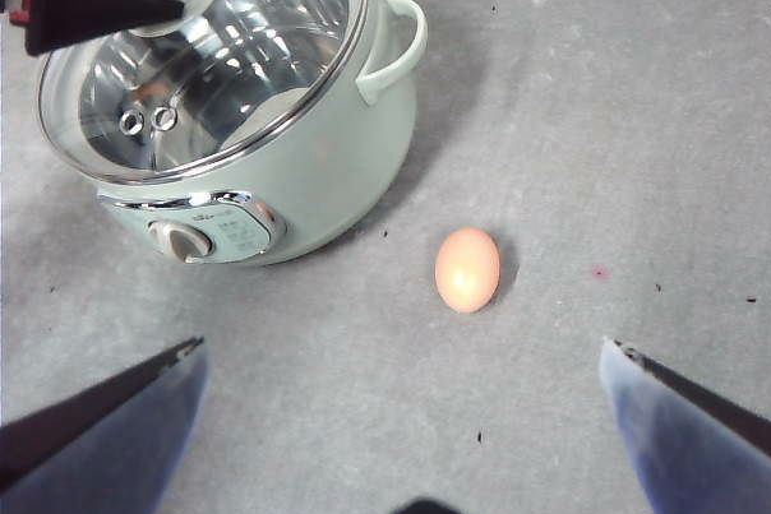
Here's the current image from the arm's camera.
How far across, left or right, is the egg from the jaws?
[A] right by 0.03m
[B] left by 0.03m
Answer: [A] right by 0.03m
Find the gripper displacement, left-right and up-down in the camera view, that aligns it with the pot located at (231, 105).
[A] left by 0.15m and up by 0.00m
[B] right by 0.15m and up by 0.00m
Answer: [A] left by 0.15m and up by 0.00m
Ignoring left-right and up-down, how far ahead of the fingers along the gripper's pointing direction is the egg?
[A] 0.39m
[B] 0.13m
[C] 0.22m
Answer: [C] 0.22m
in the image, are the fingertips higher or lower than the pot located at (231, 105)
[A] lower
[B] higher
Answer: [A] lower
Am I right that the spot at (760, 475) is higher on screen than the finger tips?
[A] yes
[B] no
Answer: [B] no
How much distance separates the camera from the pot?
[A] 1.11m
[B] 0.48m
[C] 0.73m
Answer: [B] 0.48m
